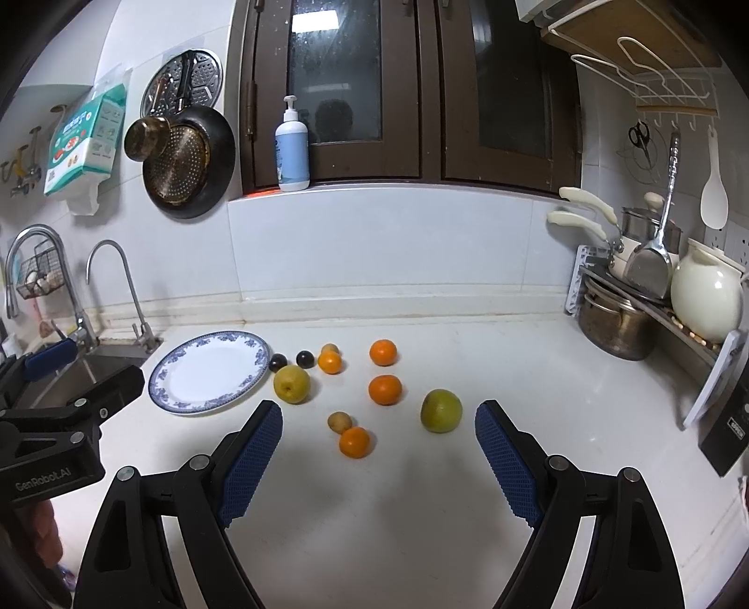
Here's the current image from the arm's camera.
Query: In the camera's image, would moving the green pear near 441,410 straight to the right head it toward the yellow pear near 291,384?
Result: No
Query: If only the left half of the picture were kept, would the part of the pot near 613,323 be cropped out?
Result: Yes
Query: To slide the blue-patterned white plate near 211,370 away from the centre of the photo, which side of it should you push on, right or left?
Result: Right
